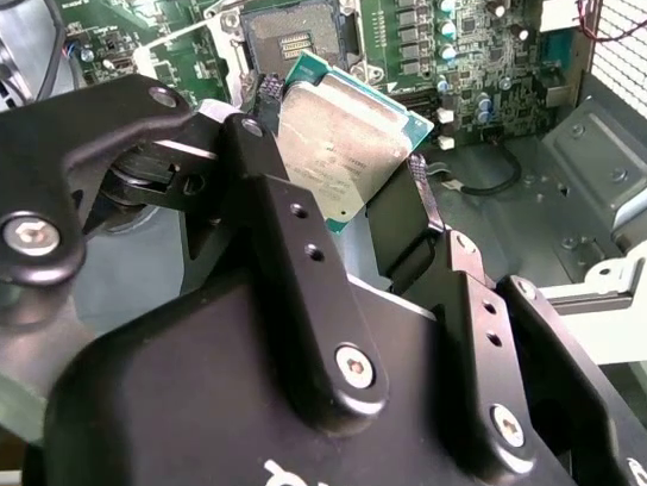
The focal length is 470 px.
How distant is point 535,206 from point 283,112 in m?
0.196

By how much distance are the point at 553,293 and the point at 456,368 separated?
0.513ft

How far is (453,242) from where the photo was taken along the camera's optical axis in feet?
0.415

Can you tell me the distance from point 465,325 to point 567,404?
0.033 m

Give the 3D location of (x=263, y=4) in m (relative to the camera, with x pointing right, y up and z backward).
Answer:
(-0.036, 0.142, -0.273)

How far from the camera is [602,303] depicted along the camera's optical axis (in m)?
0.222

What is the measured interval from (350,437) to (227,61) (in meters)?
0.265

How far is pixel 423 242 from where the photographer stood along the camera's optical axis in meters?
0.135

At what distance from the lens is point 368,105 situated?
5.51 inches

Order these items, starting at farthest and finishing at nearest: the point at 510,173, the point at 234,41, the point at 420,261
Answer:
the point at 510,173
the point at 234,41
the point at 420,261

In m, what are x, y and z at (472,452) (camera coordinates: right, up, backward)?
(0.022, -0.031, -0.073)

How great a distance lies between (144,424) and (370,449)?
31 mm

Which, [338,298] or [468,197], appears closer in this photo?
[338,298]

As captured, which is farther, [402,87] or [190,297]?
[402,87]

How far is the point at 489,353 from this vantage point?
0.090 m

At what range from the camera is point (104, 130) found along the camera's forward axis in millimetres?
84

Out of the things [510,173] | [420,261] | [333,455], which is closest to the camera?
[333,455]

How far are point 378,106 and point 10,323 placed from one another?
4.36 inches

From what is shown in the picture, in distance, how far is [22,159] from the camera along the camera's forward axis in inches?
2.70

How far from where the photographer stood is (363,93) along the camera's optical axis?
0.136 metres

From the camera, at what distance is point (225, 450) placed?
0.184 ft

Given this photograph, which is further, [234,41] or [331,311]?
[234,41]

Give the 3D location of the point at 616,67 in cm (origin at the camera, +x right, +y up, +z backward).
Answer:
(14.9, 8.9, -24.1)
